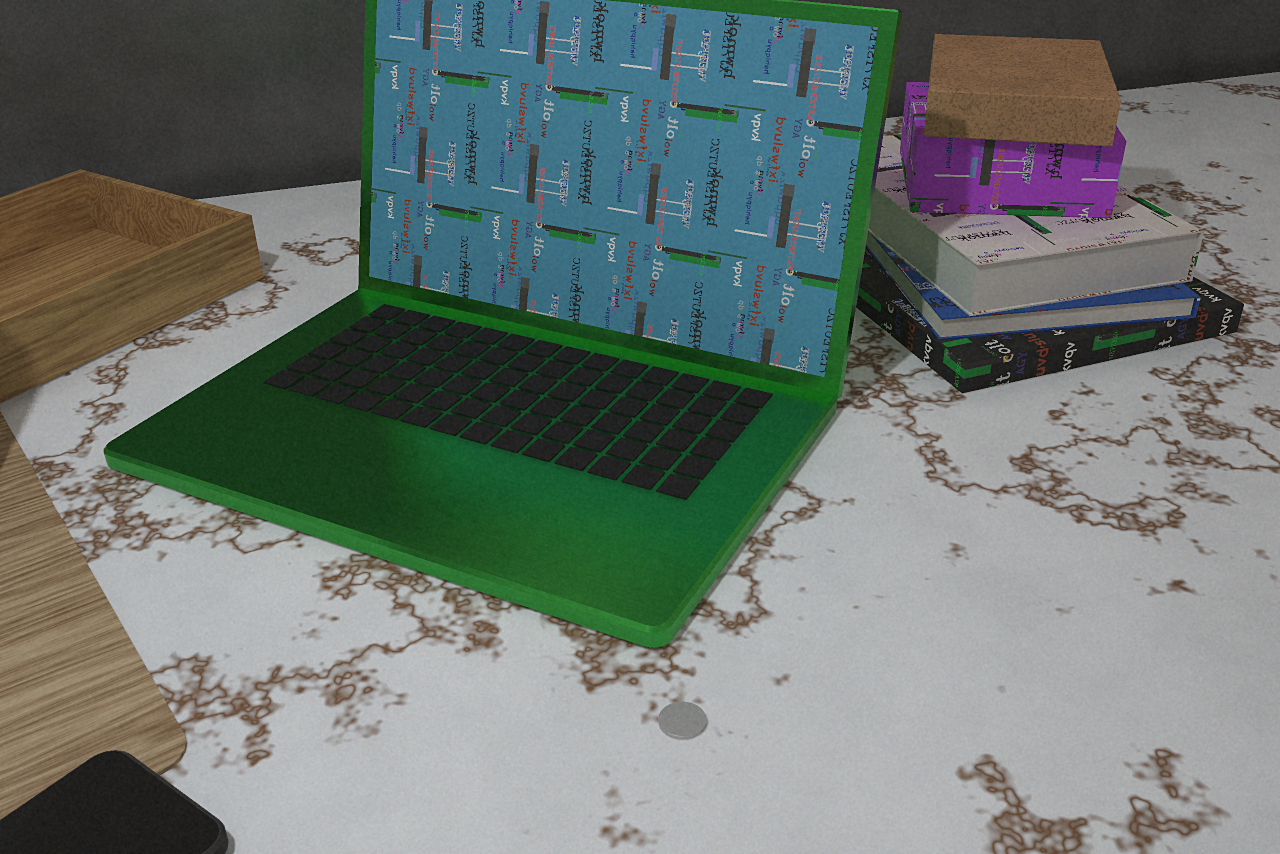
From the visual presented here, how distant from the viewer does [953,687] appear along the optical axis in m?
0.488

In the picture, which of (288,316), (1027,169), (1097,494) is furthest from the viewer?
(288,316)

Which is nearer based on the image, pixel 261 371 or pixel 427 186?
pixel 261 371

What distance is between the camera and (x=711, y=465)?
0.605 m

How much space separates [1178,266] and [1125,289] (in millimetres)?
36

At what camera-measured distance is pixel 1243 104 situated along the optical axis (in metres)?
1.135

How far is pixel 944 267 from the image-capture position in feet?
2.347

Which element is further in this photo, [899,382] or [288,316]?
[288,316]

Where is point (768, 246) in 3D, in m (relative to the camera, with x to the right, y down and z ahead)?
(0.070, -0.098, 0.660)

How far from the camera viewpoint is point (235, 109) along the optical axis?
97.1cm

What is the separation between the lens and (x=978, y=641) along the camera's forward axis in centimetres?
51.1

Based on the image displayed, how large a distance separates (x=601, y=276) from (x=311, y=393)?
0.178 m

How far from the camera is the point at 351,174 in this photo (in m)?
1.025

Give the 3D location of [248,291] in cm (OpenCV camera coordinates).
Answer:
(-26.3, -9.1, 81.9)

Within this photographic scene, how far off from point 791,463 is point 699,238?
146 mm

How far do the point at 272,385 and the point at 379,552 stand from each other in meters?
0.170

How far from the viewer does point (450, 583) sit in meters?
0.550

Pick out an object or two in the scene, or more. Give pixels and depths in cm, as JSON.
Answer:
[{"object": "laptop", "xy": [567, 301], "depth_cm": 72.5}, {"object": "box", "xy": [1021, 90], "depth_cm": 69.6}]
